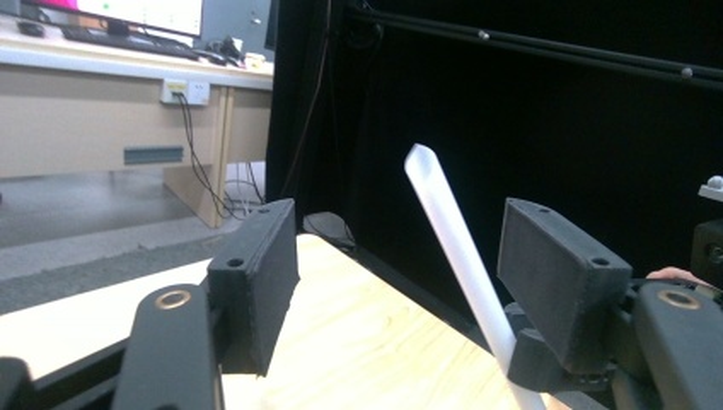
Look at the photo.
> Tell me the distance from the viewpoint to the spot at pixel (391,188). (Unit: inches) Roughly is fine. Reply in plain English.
Seen from the camera, the spot at pixel (391,188) lies at a depth of 58 in.
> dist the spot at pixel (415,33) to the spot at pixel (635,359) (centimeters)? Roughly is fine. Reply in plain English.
The actual distance between the spot at pixel (415,33) and the spot at pixel (635,359) is close to 138 cm.
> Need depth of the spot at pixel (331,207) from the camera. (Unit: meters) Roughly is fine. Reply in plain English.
The spot at pixel (331,207) appears at a camera distance of 1.70 m.
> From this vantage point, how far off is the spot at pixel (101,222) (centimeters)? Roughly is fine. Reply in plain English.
The depth of the spot at pixel (101,222) is 153 cm.
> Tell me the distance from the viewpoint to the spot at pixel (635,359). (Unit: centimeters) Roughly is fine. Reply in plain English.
Measured from the camera, the spot at pixel (635,359) is 6 cm away.
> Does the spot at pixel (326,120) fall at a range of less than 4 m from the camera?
yes
